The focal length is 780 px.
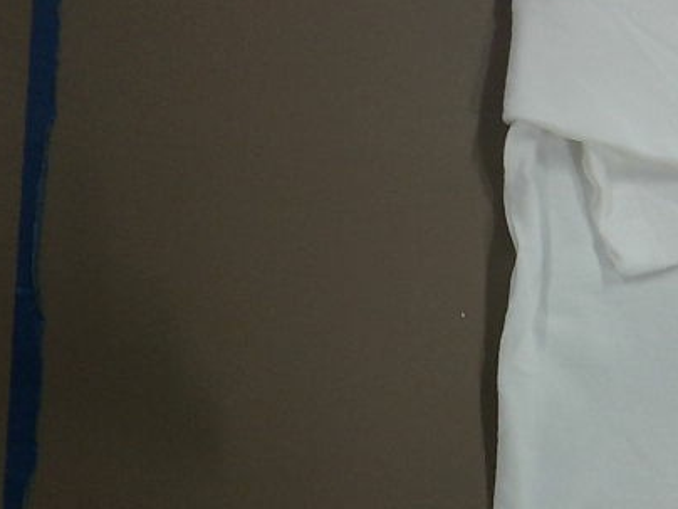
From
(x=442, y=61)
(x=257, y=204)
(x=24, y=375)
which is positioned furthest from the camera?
(x=442, y=61)

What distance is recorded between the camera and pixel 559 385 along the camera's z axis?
28.6 cm

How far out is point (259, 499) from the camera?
0.264 meters

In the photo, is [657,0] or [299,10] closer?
[299,10]

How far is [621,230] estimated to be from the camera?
298 mm

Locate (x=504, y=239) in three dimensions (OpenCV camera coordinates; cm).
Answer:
(6.2, -0.6, 29.4)

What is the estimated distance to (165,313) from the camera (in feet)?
0.887

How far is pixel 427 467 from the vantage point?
10.82 inches

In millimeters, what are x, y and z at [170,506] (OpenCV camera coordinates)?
(-57, 85, 259)

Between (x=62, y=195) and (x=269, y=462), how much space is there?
116 mm

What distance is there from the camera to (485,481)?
0.277 m

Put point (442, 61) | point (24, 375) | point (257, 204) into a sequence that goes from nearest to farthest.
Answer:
point (24, 375), point (257, 204), point (442, 61)

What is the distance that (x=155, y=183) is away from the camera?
0.277m

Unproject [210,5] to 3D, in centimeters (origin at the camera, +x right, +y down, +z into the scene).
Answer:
(-4.6, -9.0, 29.2)

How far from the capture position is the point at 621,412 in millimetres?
288

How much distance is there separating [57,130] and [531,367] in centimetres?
18.8

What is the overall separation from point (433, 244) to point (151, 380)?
0.112m

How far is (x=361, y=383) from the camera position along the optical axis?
10.89 inches

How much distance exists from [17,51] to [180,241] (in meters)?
0.086

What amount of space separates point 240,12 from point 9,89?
85mm

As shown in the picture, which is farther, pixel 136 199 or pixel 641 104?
pixel 641 104

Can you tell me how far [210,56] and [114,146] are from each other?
0.048 meters

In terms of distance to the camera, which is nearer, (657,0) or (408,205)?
(408,205)
